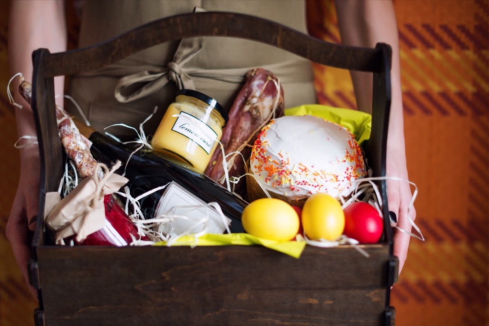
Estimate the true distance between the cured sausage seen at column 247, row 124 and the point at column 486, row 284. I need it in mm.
539

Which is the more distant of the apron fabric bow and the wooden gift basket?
apron fabric bow

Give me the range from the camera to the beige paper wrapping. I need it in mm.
576

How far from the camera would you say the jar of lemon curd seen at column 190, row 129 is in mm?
675

